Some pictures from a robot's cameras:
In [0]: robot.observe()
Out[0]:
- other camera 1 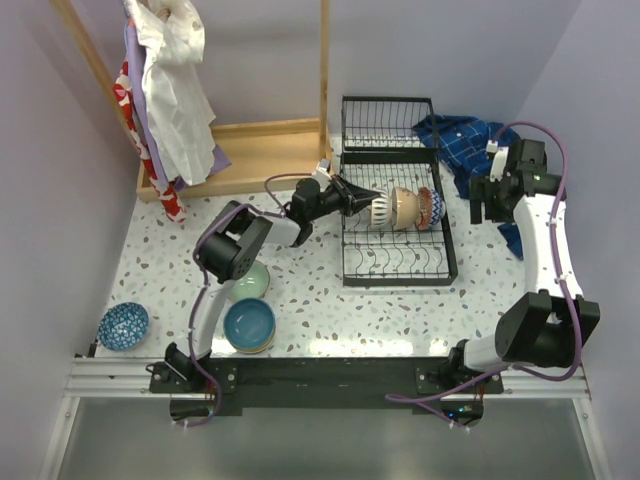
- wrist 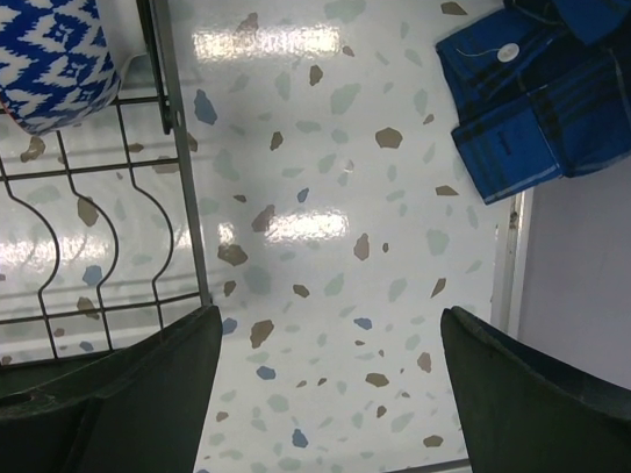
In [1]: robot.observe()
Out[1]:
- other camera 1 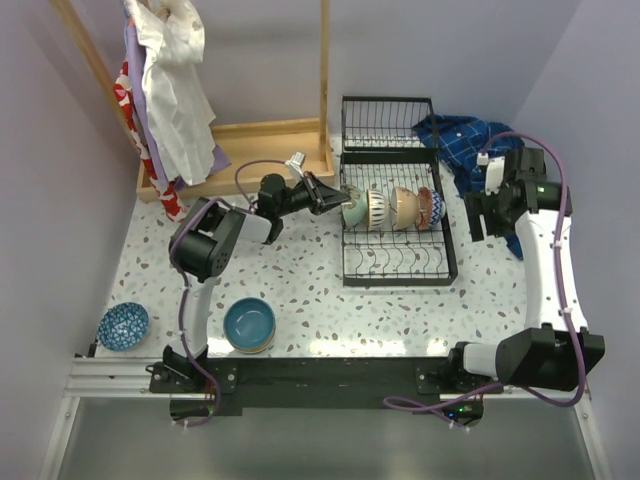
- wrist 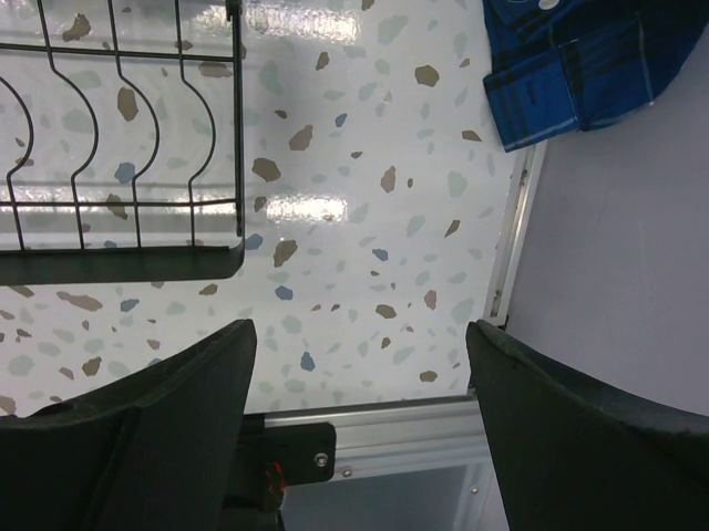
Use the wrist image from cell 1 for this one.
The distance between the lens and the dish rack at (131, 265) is 283 millimetres.
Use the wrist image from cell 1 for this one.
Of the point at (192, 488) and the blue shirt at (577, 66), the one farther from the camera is the blue shirt at (577, 66).
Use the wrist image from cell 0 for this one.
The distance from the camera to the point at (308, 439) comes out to 385 millimetres.
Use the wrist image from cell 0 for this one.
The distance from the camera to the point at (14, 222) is 302 millimetres.
